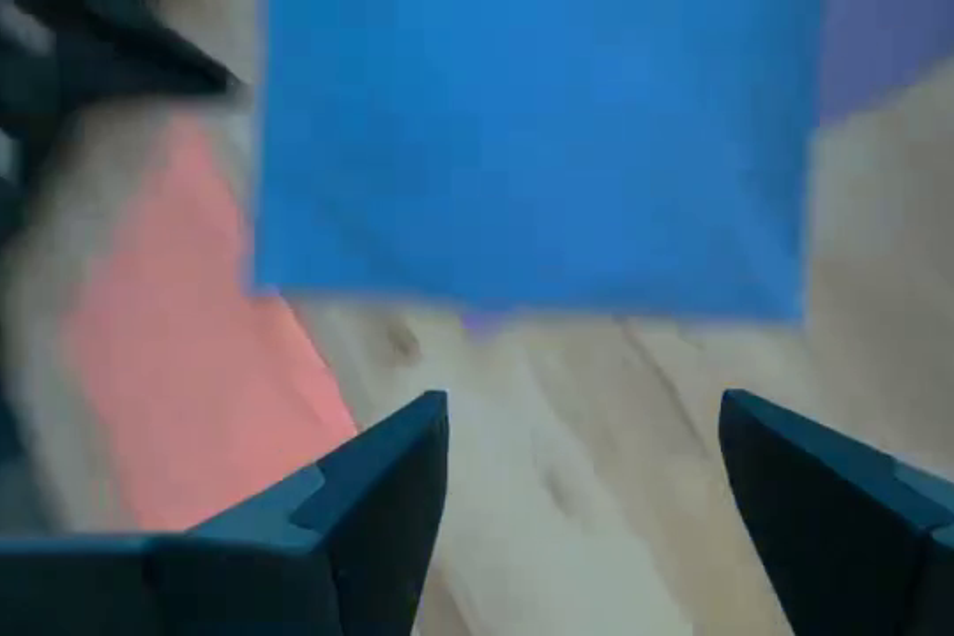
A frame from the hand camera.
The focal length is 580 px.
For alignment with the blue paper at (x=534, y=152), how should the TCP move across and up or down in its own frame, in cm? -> The alignment correction needed for the blue paper at (x=534, y=152) in the gripper's own frame is 1.3 centimeters to the left and 3.7 centimeters up.
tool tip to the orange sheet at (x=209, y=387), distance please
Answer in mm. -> The gap from the gripper tips to the orange sheet at (x=209, y=387) is around 330 millimeters.
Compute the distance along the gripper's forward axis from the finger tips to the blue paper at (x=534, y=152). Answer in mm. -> The approach-axis offset between the TCP and the blue paper at (x=534, y=152) is 158 millimeters.
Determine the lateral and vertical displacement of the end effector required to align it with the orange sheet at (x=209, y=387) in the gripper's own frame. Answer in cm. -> To center the orange sheet at (x=209, y=387) on the tool axis, the gripper moves 21.7 centimeters to the left and 10.9 centimeters down.
